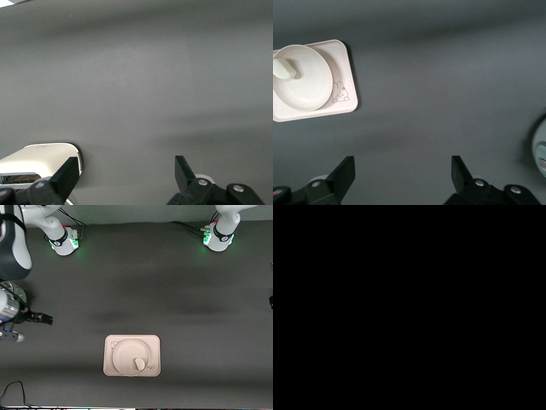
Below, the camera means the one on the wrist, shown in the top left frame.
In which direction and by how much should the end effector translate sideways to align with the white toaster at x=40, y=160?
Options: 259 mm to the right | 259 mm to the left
259 mm to the left

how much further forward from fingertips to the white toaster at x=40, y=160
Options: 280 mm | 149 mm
280 mm

